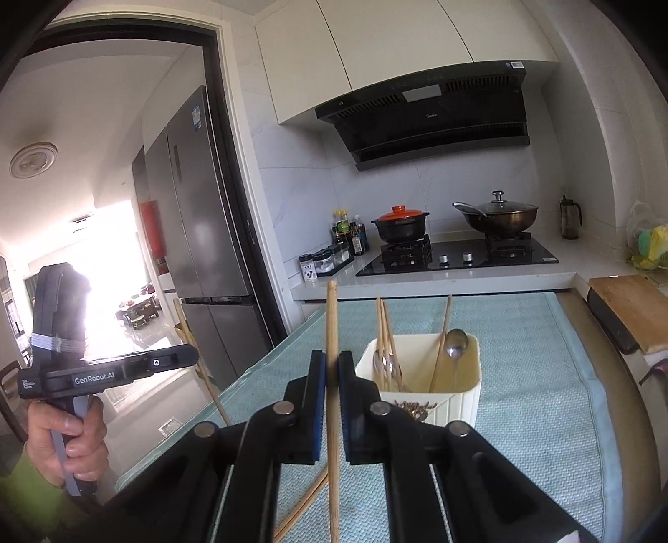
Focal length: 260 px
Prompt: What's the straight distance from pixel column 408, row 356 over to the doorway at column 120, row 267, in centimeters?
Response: 473.3 centimeters.

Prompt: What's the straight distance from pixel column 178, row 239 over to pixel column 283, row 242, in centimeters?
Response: 76.1 centimeters.

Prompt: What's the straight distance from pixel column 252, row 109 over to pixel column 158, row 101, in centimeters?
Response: 90.5 centimeters.

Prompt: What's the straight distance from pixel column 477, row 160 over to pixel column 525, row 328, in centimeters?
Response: 90.2 centimeters.

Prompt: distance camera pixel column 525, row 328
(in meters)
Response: 0.459 meters.

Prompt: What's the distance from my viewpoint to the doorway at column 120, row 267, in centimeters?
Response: 328.6 centimeters.

